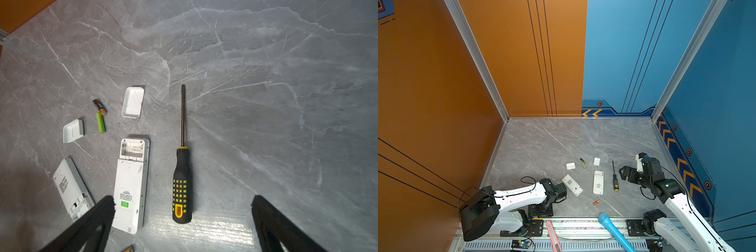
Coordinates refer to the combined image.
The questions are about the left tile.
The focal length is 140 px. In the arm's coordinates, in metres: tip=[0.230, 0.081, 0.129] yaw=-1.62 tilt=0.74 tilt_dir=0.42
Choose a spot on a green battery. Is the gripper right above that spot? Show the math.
Green battery: at (100, 123)
Where the gripper would land: (212, 174)
Gap right in the image ≈ -0.221 m
Gap up in the image ≈ 0.085 m
Image right, in the arm's axes = (cos(yaw), sin(yaw)) = (cos(-1.62), sin(-1.62)) = (-0.049, -0.999)
Image up, in the arm's axes = (-sin(yaw), cos(yaw)) = (0.999, -0.049)
Move = gap right × image right + gap up × image up = -0.221 × (-0.049, -0.999) + 0.085 × (0.999, -0.049) = (0.096, 0.217) m
Goal = tip + move = (0.230, 0.081) + (0.096, 0.217) = (0.326, 0.298) m
Distance to move = √(0.096² + 0.217²) = 0.237 m
Lined up (within 0.02 m)? 0.237 ≥ 0.02, so no
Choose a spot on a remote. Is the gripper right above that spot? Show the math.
Remote: at (131, 185)
Where the gripper would land: (212, 174)
Gap right in the image ≈ -0.128 m
Gap up in the image ≈ -0.019 m
Image right, in the arm's axes = (cos(yaw), sin(yaw)) = (cos(-1.62), sin(-1.62)) = (-0.049, -0.999)
Image up, in the arm's axes = (-sin(yaw), cos(yaw)) = (0.999, -0.049)
Move = gap right × image right + gap up × image up = -0.128 × (-0.049, -0.999) + (-0.019) × (0.999, -0.049) = (-0.013, 0.129) m
Goal = tip + move = (0.230, 0.081) + (-0.013, 0.129) = (0.217, 0.210) m
Distance to move = √((-0.013)² + 0.129²) = 0.130 m
Lined up (within 0.02 m)? 0.130 ≥ 0.02, so no
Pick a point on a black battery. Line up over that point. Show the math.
Black battery: at (99, 106)
Where the gripper would land: (212, 174)
Gap right in the image ≈ -0.228 m
Gap up in the image ≈ 0.118 m
Image right, in the arm's axes = (cos(yaw), sin(yaw)) = (cos(-1.62), sin(-1.62)) = (-0.049, -0.999)
Image up, in the arm's axes = (-sin(yaw), cos(yaw)) = (0.999, -0.049)
Move = gap right × image right + gap up × image up = -0.228 × (-0.049, -0.999) + 0.118 × (0.999, -0.049) = (0.129, 0.222) m
Goal = tip + move = (0.230, 0.081) + (0.129, 0.222) = (0.359, 0.303) m
Distance to move = √(0.129² + 0.222²) = 0.257 m
Lined up to begin with (within 0.02 m)? 0.257 ≥ 0.02, so no
